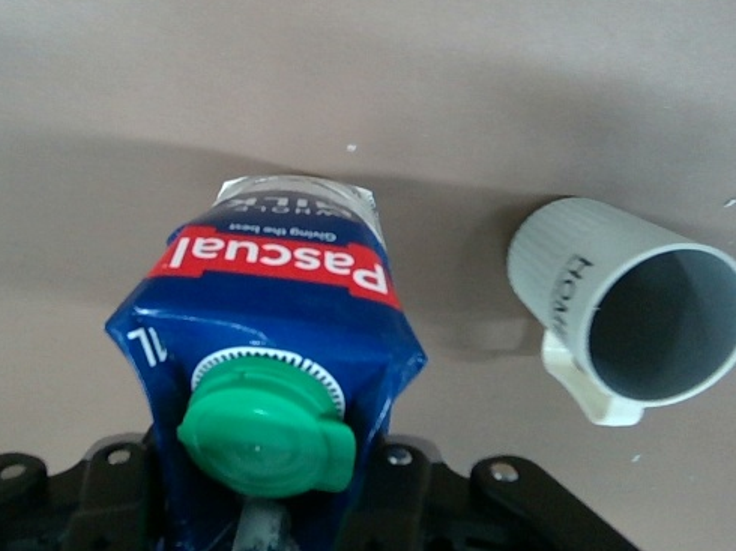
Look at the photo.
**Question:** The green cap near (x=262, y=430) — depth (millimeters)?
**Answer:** 109 mm

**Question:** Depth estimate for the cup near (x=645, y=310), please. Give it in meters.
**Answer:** 0.32 m

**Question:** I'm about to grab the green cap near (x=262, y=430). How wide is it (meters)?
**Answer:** 0.03 m

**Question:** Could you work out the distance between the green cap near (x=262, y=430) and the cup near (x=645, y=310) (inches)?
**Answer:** 11 in

